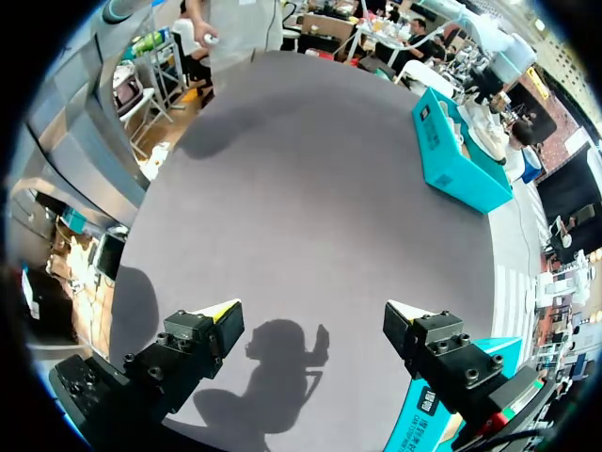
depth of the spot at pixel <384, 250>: 14.7 inches
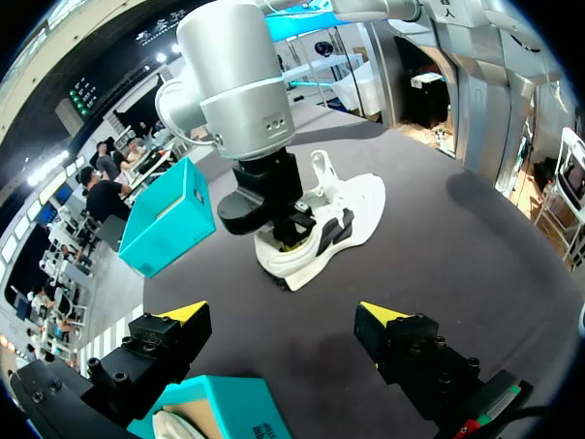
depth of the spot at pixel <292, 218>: 10.9 inches
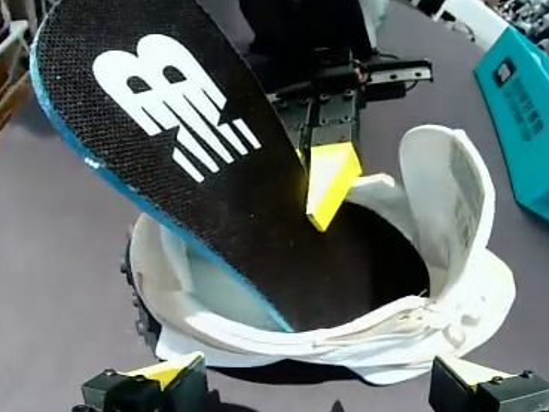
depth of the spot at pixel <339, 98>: 6.6 inches
